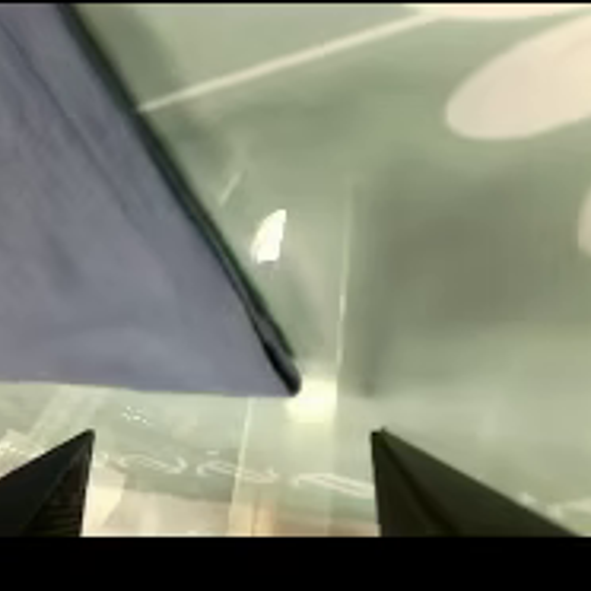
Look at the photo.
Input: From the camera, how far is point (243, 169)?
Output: 154 mm.
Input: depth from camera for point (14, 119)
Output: 166 mm.
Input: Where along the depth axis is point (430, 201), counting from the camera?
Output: 144 mm.
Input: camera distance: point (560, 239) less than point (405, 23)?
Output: No.
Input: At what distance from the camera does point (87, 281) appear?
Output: 206 mm.
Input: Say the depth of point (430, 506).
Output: 158 mm.
